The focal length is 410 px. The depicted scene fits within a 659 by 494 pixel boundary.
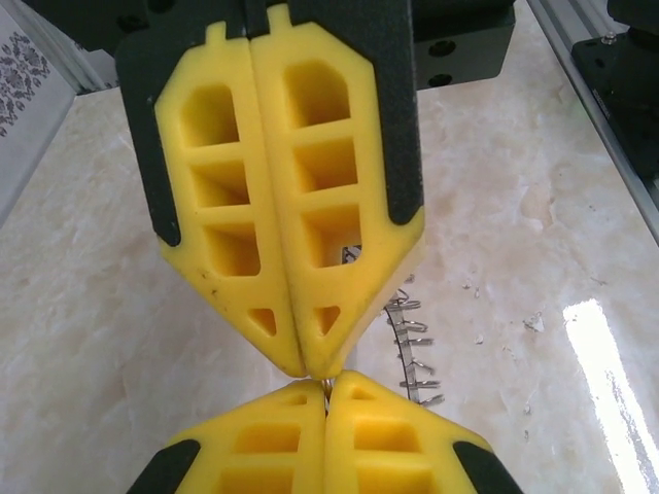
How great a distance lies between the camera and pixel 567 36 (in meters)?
0.466

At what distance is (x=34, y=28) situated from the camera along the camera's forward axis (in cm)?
64.5

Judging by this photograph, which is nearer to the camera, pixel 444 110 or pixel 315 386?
pixel 315 386

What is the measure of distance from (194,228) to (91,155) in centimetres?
59.6

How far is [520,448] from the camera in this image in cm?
25.8

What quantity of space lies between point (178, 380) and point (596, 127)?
0.451 metres

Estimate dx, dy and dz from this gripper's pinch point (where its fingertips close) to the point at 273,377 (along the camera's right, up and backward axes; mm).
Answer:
(-40, -68, -231)

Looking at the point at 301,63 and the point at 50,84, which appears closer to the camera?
the point at 301,63

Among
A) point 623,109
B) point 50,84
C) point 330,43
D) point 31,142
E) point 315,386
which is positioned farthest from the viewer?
point 50,84

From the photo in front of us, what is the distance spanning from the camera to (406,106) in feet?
0.205

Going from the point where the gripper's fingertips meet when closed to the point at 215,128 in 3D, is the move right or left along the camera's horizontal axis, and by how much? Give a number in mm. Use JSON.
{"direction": "left", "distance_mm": 21}

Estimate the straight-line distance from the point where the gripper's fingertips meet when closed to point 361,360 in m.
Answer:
0.229

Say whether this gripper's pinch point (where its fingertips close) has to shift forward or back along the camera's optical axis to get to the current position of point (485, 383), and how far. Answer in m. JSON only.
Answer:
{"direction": "forward", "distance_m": 0.190}

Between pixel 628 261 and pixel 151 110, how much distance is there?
0.355m

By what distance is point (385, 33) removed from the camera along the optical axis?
0.200 ft

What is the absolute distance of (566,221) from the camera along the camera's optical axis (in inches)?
13.26

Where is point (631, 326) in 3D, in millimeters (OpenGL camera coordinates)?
(217, -54, -281)

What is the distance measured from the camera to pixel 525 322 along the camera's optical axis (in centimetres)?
30.1

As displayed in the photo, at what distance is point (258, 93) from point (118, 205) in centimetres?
48.9

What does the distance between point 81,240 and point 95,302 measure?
100 mm

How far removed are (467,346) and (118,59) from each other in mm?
291

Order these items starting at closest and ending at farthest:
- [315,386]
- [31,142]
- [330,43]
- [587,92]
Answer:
[330,43] → [315,386] → [587,92] → [31,142]

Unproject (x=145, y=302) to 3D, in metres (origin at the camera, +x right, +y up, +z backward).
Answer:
(-0.175, -0.051, -0.400)

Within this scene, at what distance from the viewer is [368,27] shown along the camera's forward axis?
6.1 centimetres

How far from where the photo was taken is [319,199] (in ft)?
0.225

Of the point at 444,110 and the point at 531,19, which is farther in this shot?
the point at 531,19

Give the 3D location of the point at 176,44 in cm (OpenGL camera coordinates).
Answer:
(-2.5, 3.6, -6.9)
